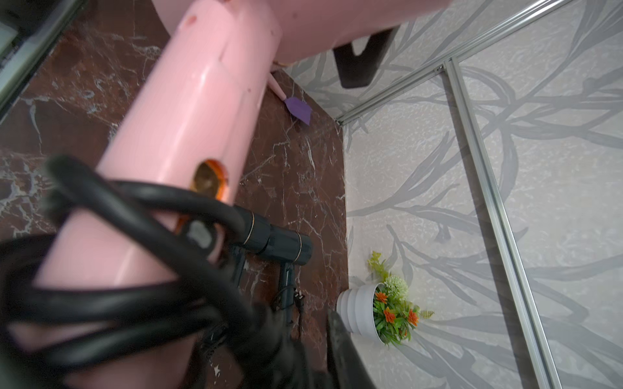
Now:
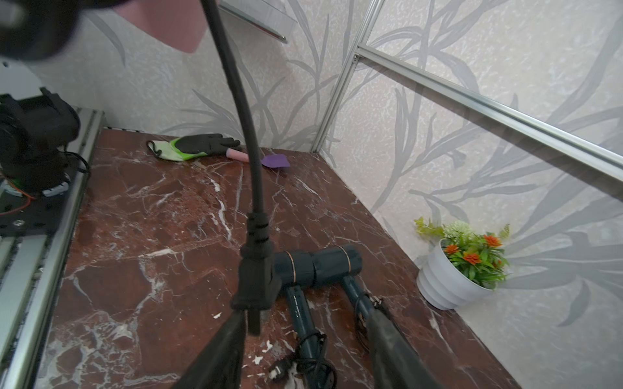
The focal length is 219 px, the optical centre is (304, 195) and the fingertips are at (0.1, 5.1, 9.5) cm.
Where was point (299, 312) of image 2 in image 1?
[233, 269]
